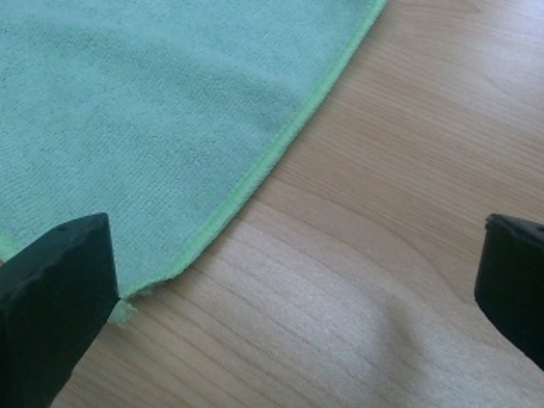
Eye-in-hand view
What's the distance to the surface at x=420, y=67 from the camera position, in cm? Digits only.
18.1

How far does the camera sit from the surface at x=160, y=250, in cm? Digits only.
13.4

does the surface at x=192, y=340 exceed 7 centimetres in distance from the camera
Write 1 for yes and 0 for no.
1

